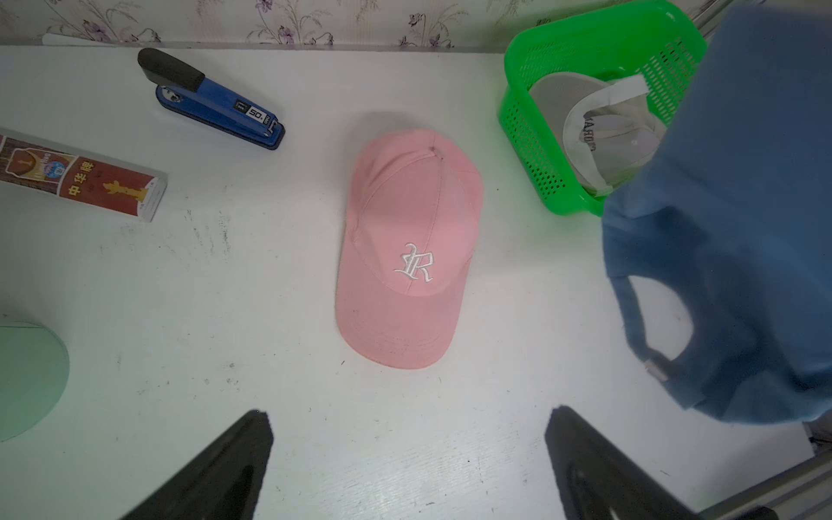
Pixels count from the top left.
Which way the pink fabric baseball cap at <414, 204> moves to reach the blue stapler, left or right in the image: left.
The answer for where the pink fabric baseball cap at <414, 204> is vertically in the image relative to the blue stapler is down.
